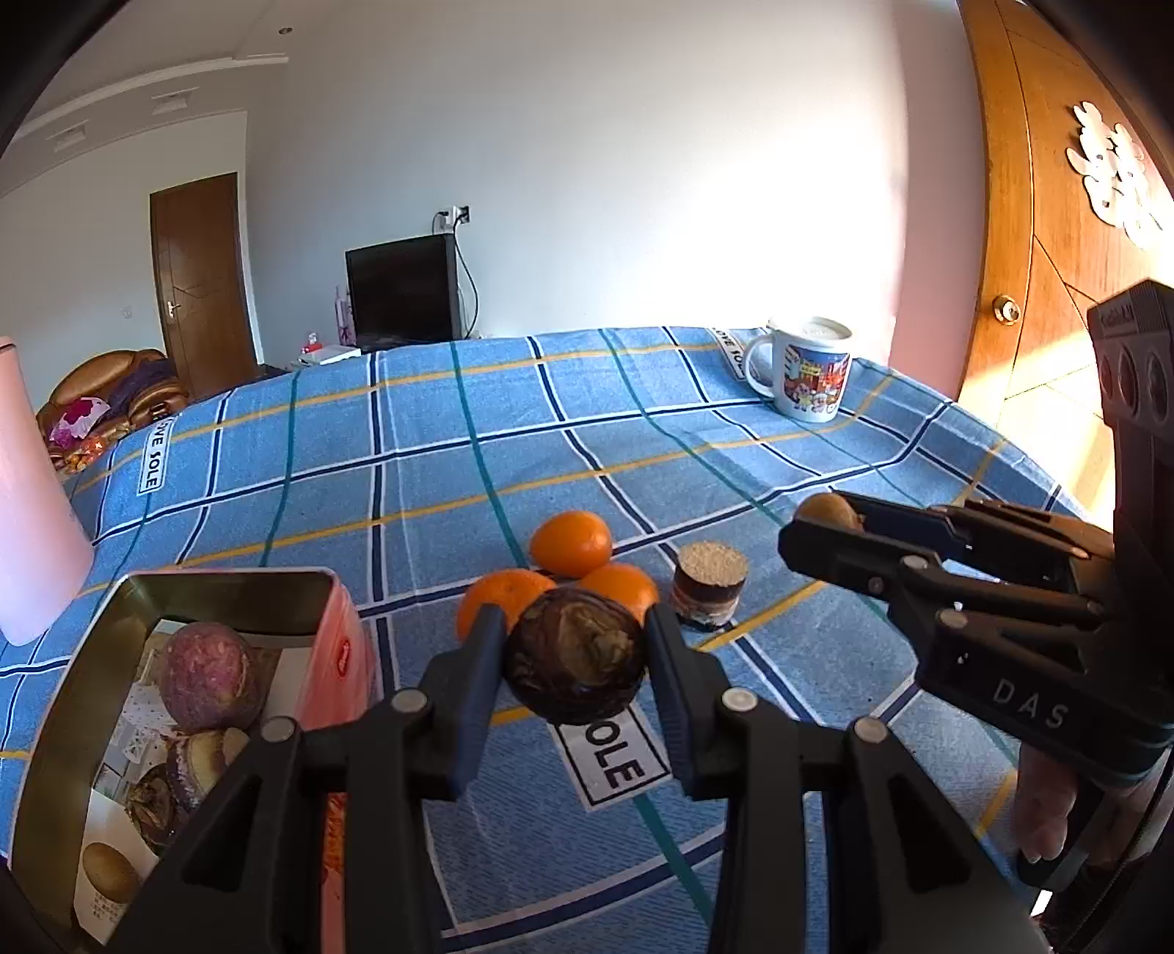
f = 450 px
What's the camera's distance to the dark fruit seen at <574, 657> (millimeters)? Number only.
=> 104
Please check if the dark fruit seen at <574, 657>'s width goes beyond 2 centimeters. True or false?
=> True.
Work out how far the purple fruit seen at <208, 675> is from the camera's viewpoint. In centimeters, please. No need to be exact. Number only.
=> 12
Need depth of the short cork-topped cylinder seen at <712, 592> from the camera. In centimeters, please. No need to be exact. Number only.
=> 18
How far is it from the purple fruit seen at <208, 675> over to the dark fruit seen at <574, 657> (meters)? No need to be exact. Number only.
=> 0.14
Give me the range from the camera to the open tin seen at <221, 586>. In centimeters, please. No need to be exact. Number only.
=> 16
